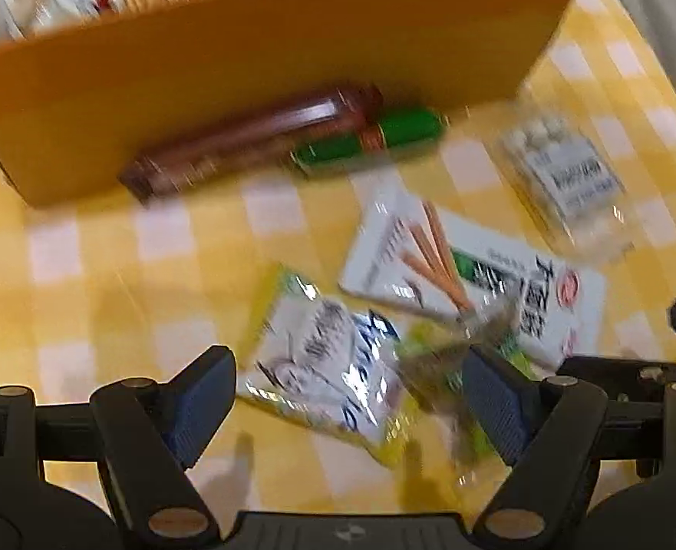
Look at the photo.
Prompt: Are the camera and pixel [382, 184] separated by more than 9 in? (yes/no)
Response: yes

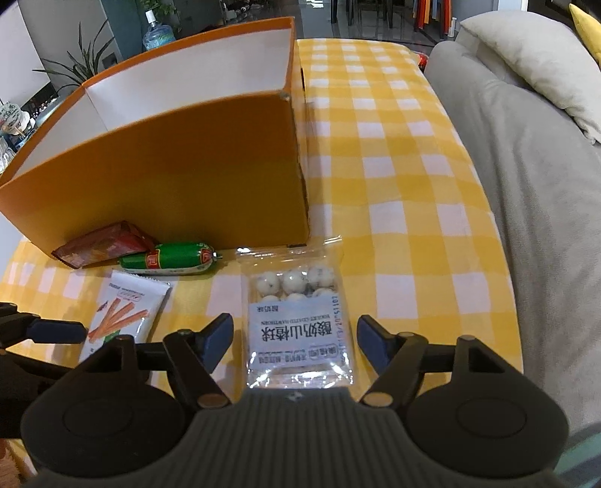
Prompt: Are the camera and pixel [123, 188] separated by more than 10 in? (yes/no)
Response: no

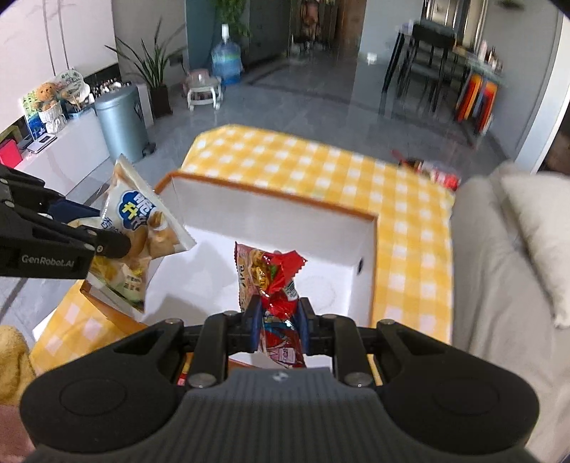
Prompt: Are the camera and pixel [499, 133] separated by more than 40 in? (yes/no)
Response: yes

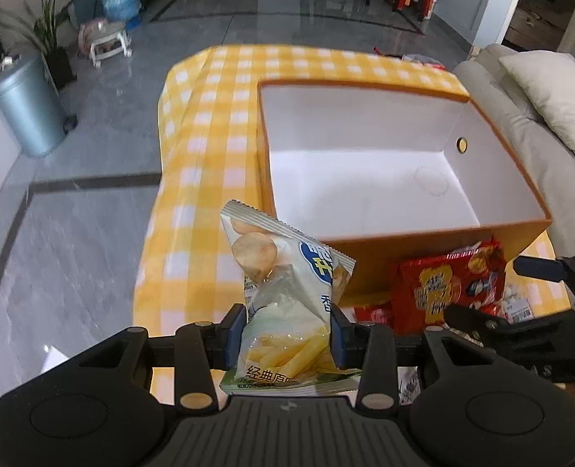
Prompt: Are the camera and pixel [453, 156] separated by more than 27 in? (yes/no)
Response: no

